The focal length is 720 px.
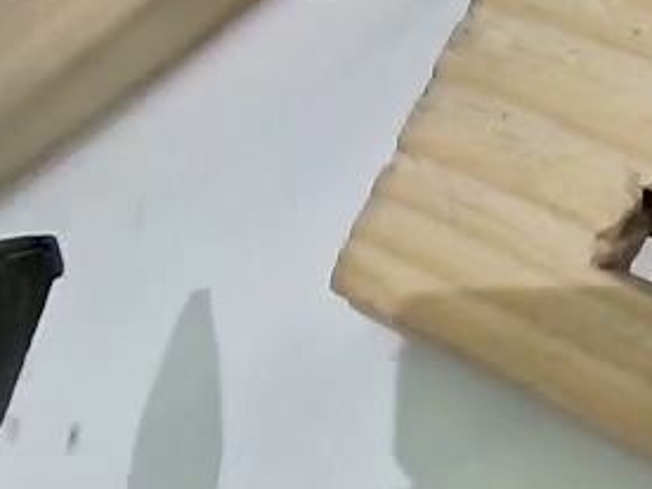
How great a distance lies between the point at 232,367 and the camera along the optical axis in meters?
0.14

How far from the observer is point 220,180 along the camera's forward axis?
0.15m

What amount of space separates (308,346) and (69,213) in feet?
0.20

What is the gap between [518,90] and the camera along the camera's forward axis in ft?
0.34

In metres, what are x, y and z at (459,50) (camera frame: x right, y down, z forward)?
(0.021, -0.030, 0.110)

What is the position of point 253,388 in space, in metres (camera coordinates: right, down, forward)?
(-0.013, 0.027, 0.137)

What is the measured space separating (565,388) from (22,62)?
0.393ft

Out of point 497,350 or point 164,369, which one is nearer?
point 497,350

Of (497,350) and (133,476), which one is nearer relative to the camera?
(497,350)

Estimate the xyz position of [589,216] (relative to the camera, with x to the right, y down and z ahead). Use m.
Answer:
(0.037, -0.004, 0.098)

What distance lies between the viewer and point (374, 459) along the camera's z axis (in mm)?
127

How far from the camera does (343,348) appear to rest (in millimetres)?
133

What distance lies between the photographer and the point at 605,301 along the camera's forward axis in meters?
0.10

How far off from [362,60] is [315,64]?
0.01 metres

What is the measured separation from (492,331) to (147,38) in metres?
0.09

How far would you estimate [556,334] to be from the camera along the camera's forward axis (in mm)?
97

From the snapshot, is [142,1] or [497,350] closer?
[497,350]

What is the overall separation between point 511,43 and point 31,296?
0.08m

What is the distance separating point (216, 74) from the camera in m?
0.15

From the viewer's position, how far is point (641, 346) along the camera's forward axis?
0.09 m

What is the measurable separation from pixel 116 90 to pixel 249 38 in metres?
0.03
